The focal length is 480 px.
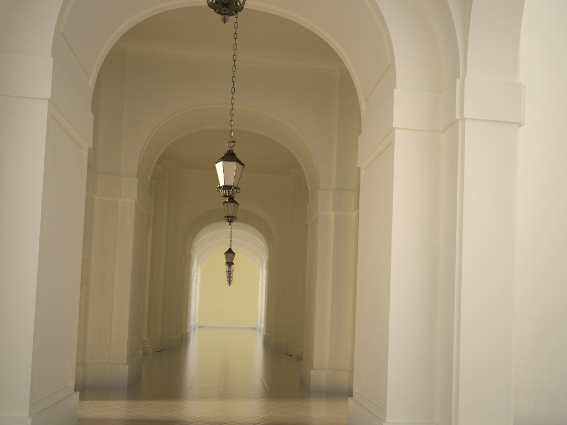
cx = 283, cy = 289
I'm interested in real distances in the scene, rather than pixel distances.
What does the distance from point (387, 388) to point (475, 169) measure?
2434 mm

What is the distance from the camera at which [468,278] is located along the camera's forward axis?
4.87 m

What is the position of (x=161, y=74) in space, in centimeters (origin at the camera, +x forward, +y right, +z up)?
(949, -239, 422)

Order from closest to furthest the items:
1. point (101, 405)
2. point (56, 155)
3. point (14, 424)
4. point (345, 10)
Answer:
point (14, 424) < point (56, 155) < point (345, 10) < point (101, 405)

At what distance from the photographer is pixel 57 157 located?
5.19m

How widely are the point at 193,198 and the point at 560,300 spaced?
13.7m

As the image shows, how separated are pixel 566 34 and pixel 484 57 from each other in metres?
3.24

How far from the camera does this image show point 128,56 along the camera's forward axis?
9439 millimetres

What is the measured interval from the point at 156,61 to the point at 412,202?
6.75 meters

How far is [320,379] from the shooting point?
9.55 metres

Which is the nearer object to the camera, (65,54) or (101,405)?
(65,54)

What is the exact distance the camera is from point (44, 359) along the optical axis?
5088 millimetres

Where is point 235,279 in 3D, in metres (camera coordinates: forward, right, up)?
(44.55, -4.40, 0.98)

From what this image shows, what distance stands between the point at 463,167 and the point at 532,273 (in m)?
2.76

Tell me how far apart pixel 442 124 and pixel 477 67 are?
622mm

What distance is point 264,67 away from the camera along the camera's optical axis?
9.73 m

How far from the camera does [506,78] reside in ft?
16.4

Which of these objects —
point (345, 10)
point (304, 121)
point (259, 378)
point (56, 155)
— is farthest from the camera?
point (259, 378)

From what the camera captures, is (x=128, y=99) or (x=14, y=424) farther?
(x=128, y=99)

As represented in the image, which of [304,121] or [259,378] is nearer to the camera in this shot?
[304,121]

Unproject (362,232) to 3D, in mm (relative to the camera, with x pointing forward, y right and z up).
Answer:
(6375, 1045, 751)

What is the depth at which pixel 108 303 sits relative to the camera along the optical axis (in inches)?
359

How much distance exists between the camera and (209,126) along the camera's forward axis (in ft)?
35.3
